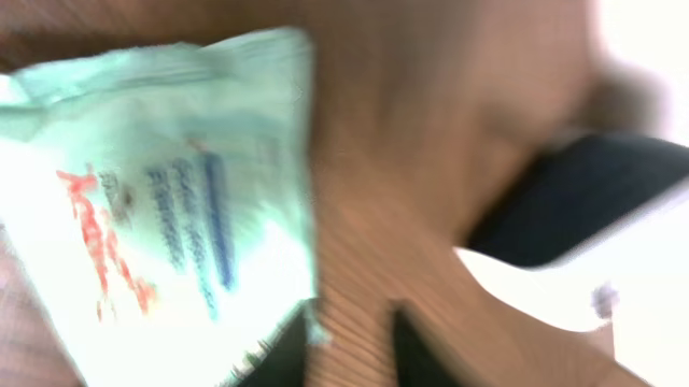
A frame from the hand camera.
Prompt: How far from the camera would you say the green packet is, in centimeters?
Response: approx. 8.4 centimetres

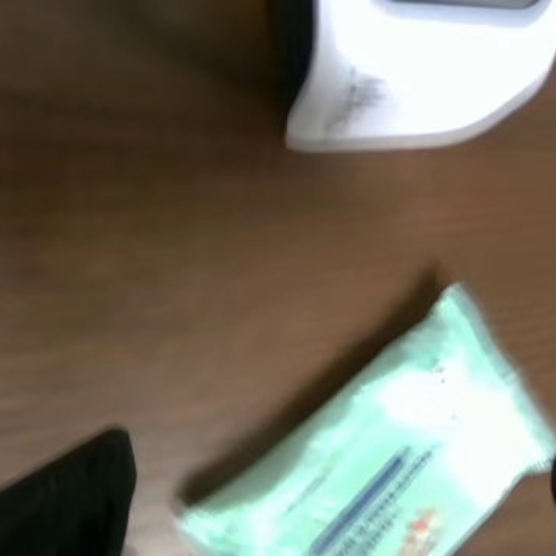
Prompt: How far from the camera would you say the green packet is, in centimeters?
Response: approx. 17.8 centimetres

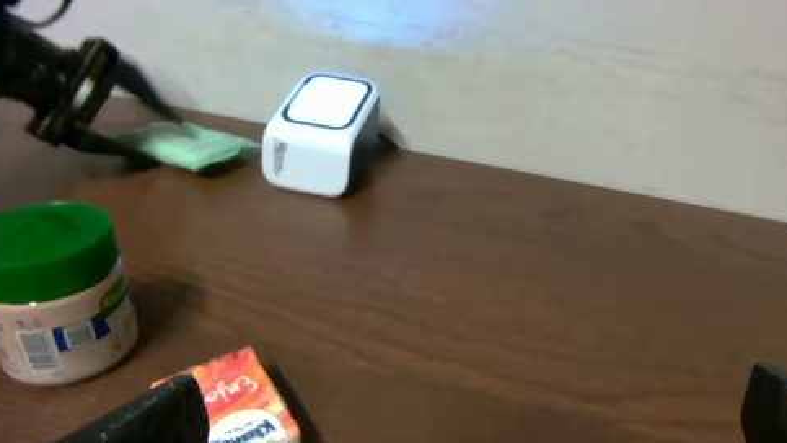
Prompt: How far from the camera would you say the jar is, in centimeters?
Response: approx. 25.1 centimetres

